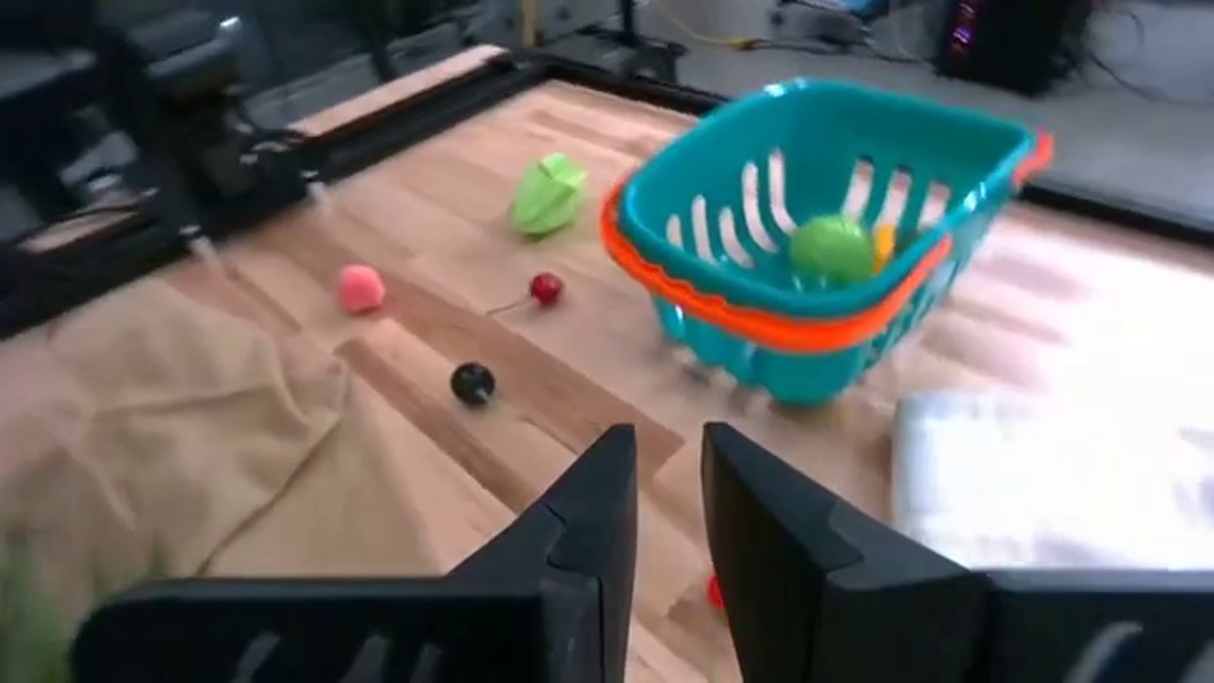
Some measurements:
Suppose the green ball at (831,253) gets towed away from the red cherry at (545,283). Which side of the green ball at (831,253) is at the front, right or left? right
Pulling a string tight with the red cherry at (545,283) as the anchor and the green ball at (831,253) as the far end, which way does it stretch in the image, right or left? right
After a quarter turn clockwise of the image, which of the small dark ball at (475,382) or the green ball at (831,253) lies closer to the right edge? the green ball
